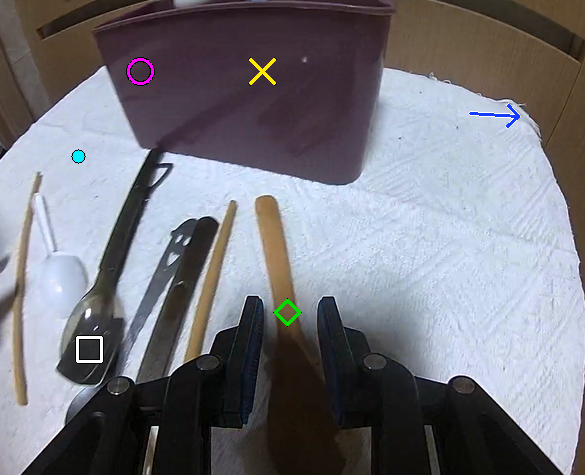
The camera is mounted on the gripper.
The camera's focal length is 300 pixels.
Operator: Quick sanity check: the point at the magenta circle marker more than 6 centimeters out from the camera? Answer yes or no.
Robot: Yes
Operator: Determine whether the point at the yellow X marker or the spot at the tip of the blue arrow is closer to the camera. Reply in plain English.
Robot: Going with the point at the yellow X marker.
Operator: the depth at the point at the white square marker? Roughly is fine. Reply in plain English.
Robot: Somewhere near 11 centimeters.
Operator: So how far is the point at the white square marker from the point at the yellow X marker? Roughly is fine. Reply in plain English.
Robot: ~16 centimeters
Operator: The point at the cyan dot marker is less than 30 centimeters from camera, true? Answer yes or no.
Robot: Yes
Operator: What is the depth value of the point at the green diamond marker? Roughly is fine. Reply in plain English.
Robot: I'd estimate 13 centimeters.
